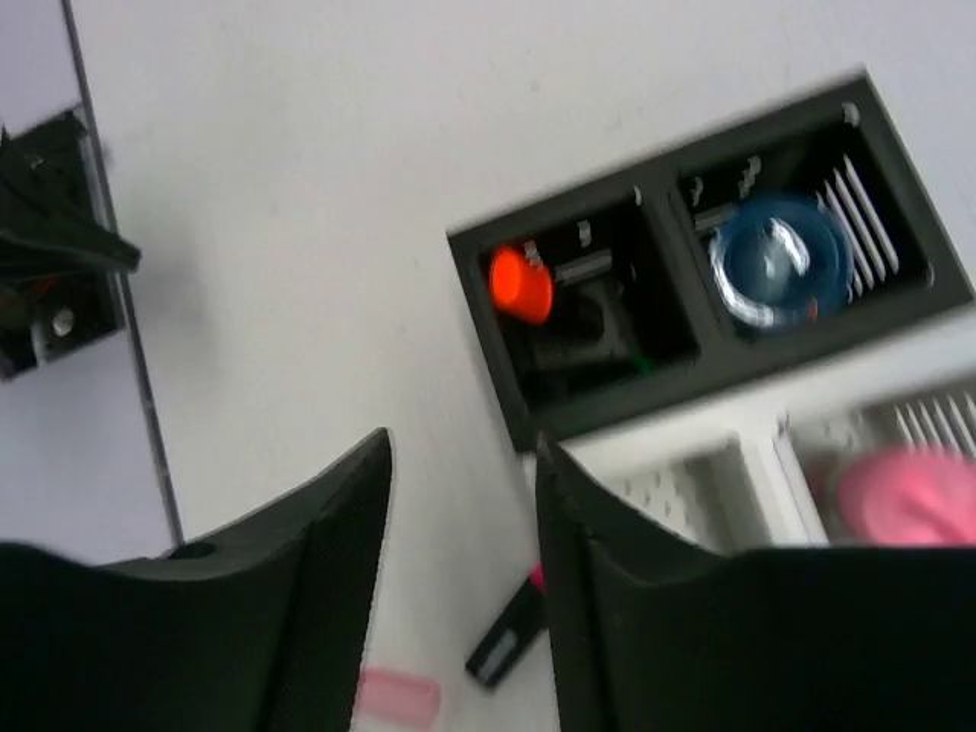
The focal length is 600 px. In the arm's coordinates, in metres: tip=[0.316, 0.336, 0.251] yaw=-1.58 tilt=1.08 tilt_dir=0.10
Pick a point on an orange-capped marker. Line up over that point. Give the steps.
Orange-capped marker: pixel (520, 282)
Going straight down, the gripper lands at: (554, 468)
Offset right in the picture ≈ -0.002 m
Offset up in the picture ≈ 0.078 m
Picture right, in the arm's axes = (cos(yaw), sin(yaw)) = (cos(-1.58), sin(-1.58)) = (-0.009, -1.000)
Picture up, in the arm's axes = (-sin(yaw), cos(yaw)) = (1.000, -0.009)
Move = offset right * picture right + offset up * picture up = -0.002 * (-0.009, -1.000) + 0.078 * (1.000, -0.009) = (0.078, 0.001) m
Target = tip + move = (0.316, 0.336) + (0.078, 0.001) = (0.394, 0.337) m
Length of the move = sqrt(0.078^2 + 0.001^2) = 0.078 m
Already lined up (within 0.02 m)? 0.078 >= 0.02, so no
